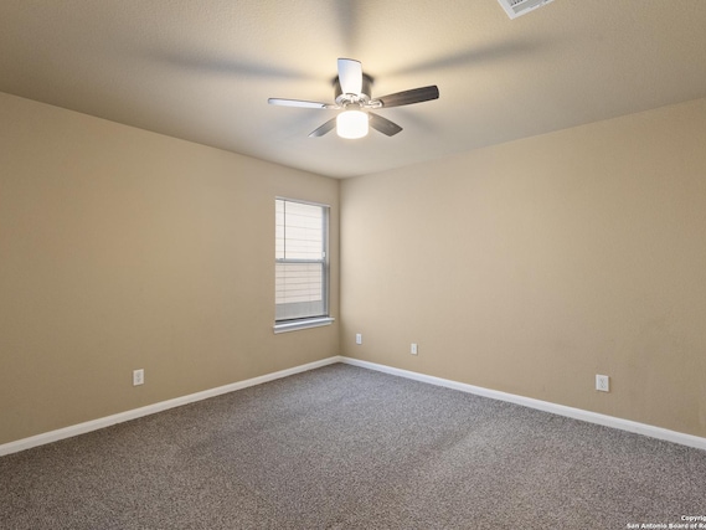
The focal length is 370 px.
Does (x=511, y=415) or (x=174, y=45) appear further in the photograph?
(x=511, y=415)

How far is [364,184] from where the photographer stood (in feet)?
15.3

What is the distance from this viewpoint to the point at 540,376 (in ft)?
11.0

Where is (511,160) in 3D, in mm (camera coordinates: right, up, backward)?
(1472, 971, -3520)

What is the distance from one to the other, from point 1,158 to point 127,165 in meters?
0.78

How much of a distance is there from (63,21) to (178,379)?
2730 mm

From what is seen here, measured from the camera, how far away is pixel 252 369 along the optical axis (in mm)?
3901

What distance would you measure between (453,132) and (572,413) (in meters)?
2.57

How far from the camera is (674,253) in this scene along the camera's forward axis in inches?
110

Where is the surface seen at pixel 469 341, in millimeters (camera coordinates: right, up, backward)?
(1170, -776, -3793)

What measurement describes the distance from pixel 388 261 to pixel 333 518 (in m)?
2.93

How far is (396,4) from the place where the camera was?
1.68 meters

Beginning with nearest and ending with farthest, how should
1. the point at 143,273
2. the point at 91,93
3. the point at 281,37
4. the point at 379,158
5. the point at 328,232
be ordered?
the point at 281,37
the point at 91,93
the point at 143,273
the point at 379,158
the point at 328,232

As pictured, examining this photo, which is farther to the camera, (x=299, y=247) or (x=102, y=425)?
(x=299, y=247)

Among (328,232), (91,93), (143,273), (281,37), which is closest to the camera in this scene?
(281,37)

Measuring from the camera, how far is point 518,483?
2.19 m

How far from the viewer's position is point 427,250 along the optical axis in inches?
161

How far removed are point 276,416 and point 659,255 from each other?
3209 millimetres

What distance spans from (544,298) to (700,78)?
5.90 feet

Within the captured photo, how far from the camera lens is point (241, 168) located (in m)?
3.80

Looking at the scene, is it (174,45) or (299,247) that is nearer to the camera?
(174,45)

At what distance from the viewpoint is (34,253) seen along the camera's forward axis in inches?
99.1

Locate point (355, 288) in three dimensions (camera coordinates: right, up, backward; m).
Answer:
(0.02, -0.30, -4.75)
